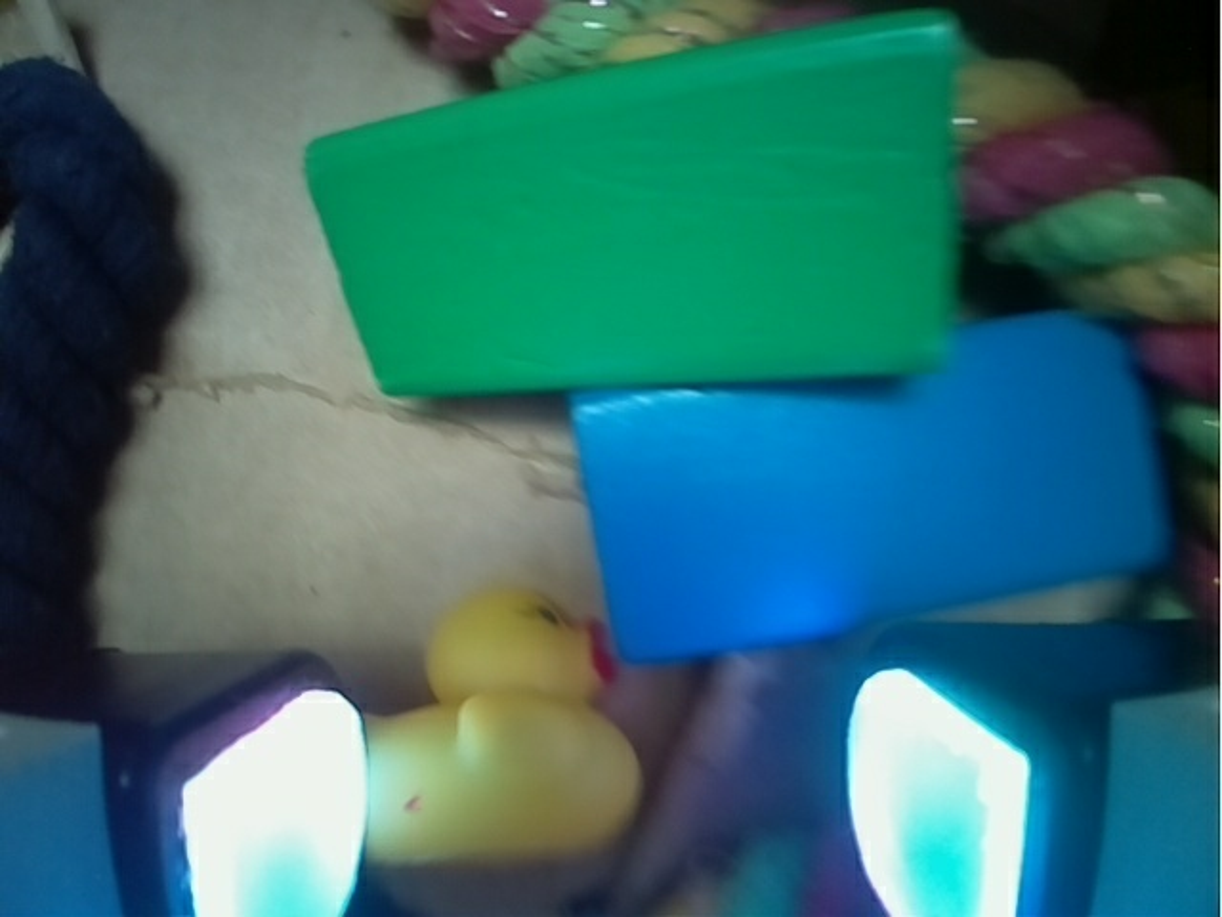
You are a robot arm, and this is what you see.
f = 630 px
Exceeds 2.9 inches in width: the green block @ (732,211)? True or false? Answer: False.
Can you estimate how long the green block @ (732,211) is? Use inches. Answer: Around 2.6 inches, longest side.
